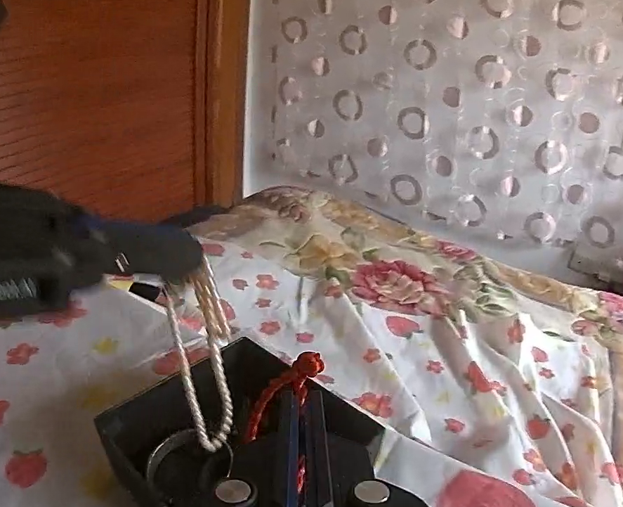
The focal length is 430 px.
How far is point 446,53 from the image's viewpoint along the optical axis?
167.5 centimetres

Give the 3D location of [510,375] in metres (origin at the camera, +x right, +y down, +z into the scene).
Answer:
(0.381, 0.225, 0.740)

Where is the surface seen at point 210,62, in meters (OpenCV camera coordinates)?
(-0.296, -0.579, 1.186)

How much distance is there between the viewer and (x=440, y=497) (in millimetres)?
249

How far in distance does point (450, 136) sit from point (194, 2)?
1.22 meters

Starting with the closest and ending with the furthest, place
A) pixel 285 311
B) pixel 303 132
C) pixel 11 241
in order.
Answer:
pixel 11 241, pixel 285 311, pixel 303 132

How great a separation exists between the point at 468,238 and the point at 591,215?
1.971 feet

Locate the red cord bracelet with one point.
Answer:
[310, 365]

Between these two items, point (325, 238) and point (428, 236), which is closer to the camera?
point (325, 238)

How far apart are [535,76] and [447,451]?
158.9 cm

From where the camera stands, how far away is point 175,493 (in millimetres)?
234

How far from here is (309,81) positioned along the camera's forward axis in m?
2.02

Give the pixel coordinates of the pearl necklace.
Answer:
(205, 380)

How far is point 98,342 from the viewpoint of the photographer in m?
0.37

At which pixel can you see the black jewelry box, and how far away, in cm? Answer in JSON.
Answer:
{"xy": [163, 422], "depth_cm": 26.6}

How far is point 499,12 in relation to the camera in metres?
1.49

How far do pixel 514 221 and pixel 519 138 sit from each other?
1.237 ft

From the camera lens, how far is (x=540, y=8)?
1.40 meters

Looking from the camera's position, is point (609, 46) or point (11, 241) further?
point (609, 46)

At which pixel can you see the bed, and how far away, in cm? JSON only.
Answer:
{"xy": [444, 330], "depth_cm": 86.4}

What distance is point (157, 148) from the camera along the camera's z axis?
44.25 inches
